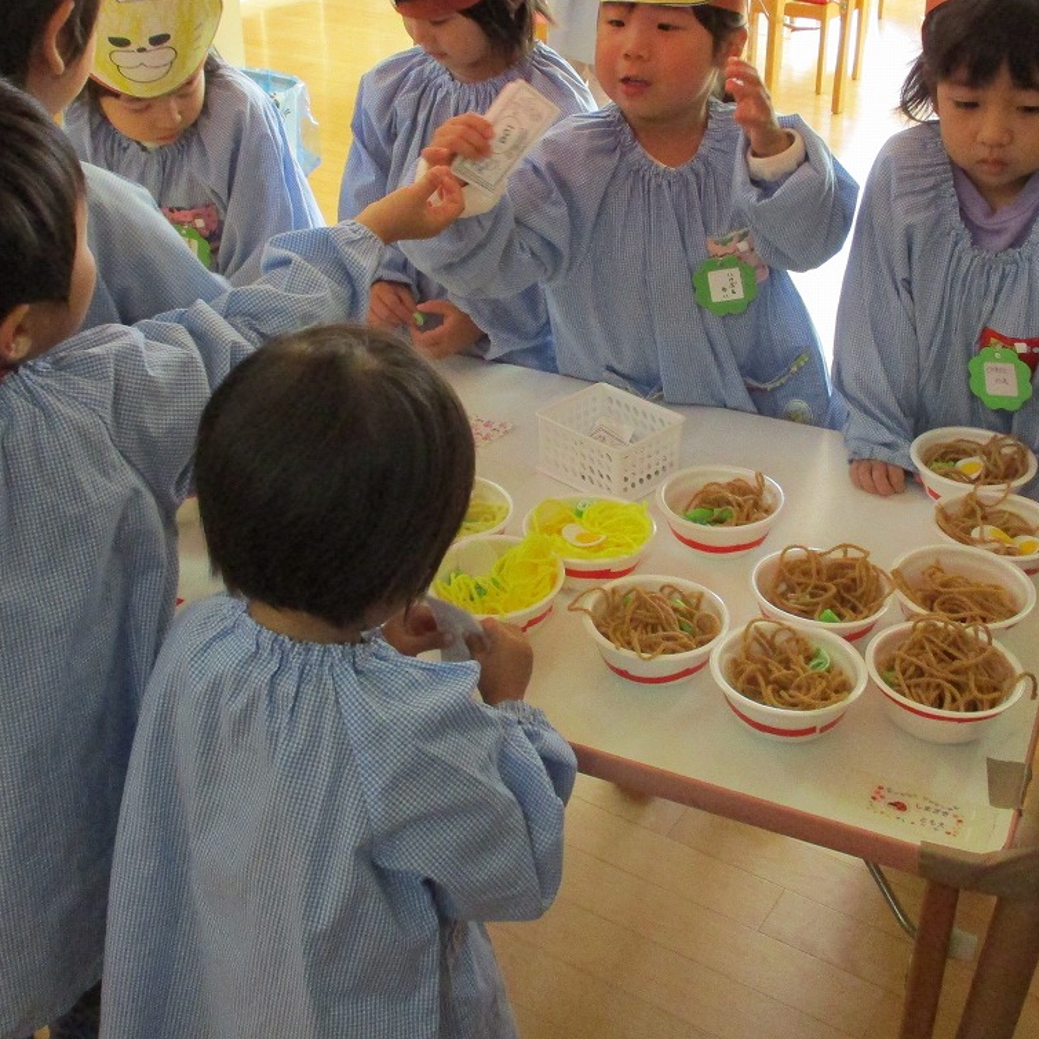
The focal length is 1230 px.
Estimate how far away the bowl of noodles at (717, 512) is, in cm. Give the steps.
Edges: (658, 504), (784, 504)
Actual size ~ 15.2 cm
Apparent size = 784 - 658 = 126 px
Distance from the camera = focal length * actual size / apparent size = 1230 * 15.2 / 126 = 148.4 cm
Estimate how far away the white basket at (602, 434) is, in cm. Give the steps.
Edges: (539, 439), (681, 439)
Actual size ~ 18.2 cm
Apparent size = 681 - 539 = 142 px
Distance from the camera = focal length * actual size / apparent size = 1230 * 18.2 / 142 = 157.6 cm
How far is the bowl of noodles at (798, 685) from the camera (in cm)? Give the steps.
Edges: (713, 678), (867, 678)
Actual size ~ 15.0 cm
Apparent size = 867 - 713 = 154 px
Distance from the camera = focal length * actual size / apparent size = 1230 * 15.0 / 154 = 119.8 cm
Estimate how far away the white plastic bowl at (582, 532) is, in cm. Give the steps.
Edges: (526, 524), (653, 533)
Actual size ~ 14.2 cm
Apparent size = sqrt((653 - 526)**2 + (533 - 524)**2) = 127 px
Distance from the camera = focal length * actual size / apparent size = 1230 * 14.2 / 127 = 137.5 cm
